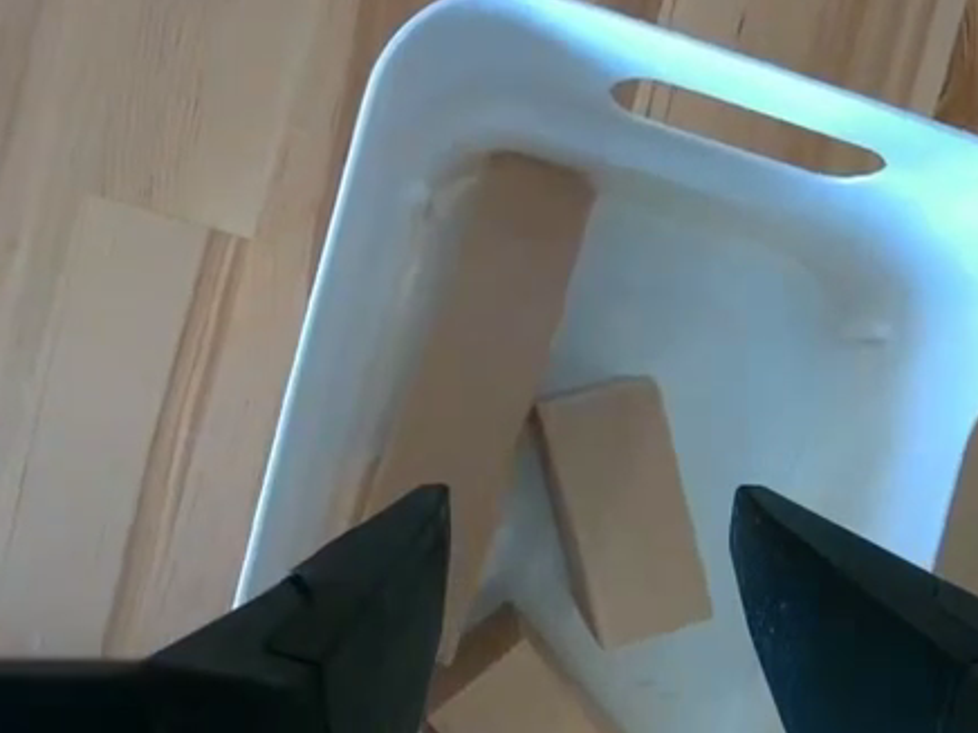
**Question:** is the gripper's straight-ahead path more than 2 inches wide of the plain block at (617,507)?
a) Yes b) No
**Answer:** b

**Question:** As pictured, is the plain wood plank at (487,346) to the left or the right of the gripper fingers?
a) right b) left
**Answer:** b

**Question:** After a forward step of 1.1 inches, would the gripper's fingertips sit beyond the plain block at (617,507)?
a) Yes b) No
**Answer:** b

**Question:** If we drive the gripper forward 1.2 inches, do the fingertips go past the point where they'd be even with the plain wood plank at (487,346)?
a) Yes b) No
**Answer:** b

